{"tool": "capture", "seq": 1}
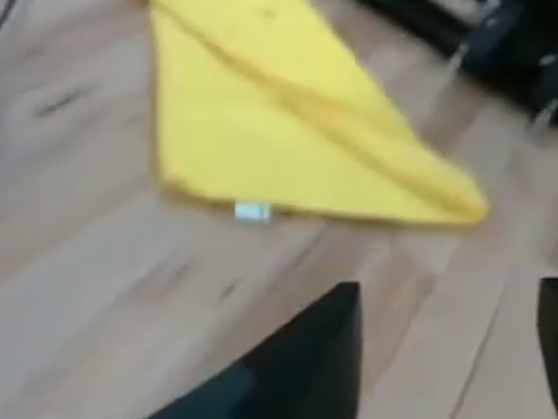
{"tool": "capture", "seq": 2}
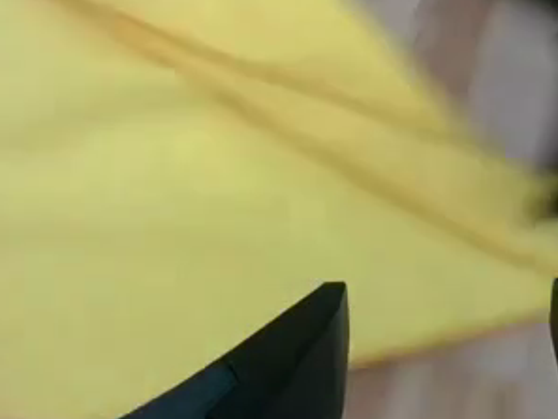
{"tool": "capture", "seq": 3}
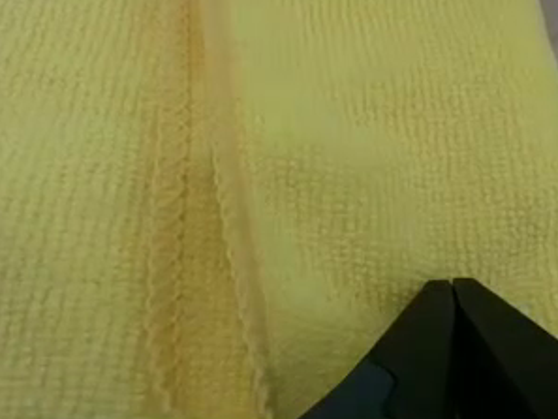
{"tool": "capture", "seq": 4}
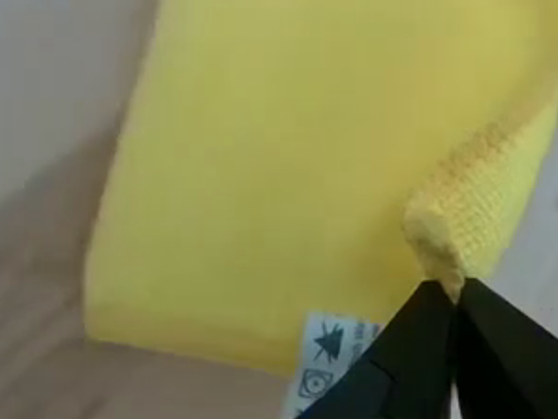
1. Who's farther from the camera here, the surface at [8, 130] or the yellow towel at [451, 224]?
I think the surface at [8, 130].
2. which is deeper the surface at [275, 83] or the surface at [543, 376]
The surface at [275, 83] lies farther out.
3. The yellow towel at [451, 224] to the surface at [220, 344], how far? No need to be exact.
The distance is about 8 centimetres.
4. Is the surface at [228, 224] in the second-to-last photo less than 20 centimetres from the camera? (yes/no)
Yes.
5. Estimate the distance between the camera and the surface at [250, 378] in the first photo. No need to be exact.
That's 7 centimetres.
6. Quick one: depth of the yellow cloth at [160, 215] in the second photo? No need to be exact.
It's about 21 centimetres away.
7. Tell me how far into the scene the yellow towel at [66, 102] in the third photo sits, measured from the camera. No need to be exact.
Maybe 11 centimetres.
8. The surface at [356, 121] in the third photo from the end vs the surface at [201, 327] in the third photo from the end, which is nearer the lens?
The surface at [201, 327] in the third photo from the end.
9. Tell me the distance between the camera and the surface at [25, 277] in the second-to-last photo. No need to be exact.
Close to 10 centimetres.
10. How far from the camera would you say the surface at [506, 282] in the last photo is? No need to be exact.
Looks like 21 centimetres.
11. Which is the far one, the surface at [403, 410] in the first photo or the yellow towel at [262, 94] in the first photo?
The yellow towel at [262, 94] in the first photo is further.
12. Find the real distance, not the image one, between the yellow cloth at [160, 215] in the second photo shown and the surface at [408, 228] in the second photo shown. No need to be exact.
approx 9 centimetres
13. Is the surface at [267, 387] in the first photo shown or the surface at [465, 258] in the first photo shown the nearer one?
Looks like the surface at [267, 387] in the first photo shown.
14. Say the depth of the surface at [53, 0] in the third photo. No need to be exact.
Its depth is about 12 centimetres.
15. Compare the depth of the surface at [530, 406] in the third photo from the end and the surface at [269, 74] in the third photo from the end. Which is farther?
I'd go with the surface at [269, 74] in the third photo from the end.
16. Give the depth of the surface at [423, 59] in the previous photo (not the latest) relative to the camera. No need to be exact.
The depth is 12 centimetres.
